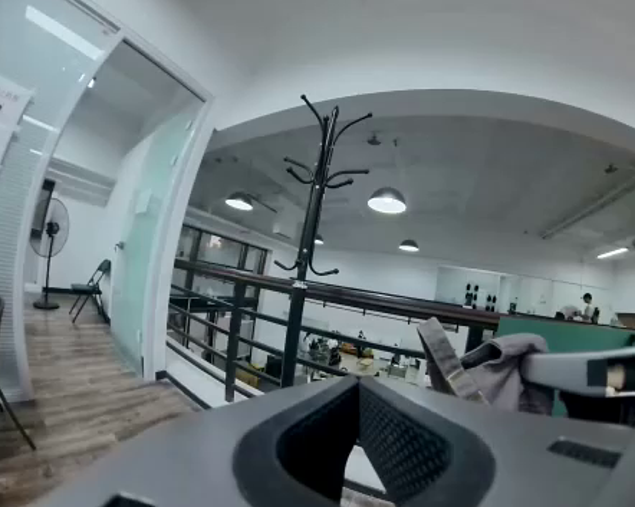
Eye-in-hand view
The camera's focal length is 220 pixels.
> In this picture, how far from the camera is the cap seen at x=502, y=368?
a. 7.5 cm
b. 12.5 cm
b.
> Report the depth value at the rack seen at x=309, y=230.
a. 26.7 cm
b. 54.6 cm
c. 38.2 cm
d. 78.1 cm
d.
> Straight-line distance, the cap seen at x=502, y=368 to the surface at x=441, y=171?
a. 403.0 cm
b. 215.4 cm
a.
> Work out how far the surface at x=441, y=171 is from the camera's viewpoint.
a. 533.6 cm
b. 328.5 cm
b.
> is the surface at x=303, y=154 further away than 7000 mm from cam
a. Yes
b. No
b.
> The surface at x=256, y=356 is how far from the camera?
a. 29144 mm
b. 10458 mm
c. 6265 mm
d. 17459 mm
c.
